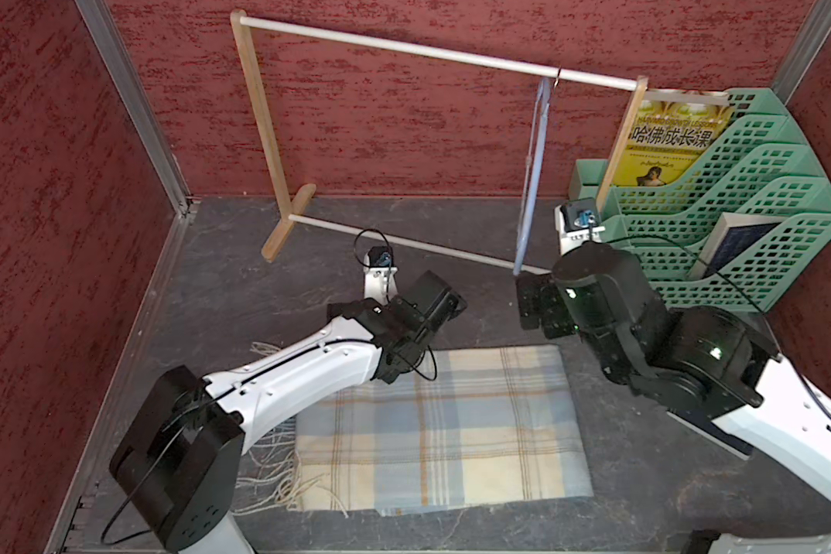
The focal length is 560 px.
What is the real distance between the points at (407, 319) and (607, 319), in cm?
26.5
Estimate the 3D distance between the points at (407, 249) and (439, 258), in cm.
6.7
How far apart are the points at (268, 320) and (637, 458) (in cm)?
67.4
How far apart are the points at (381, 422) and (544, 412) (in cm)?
26.6
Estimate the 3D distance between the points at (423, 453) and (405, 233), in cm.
47.2
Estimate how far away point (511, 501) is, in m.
0.833
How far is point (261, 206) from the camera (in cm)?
122.2
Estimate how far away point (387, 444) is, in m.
0.872
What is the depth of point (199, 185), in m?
1.248
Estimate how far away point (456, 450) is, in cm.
86.8
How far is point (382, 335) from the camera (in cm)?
60.2
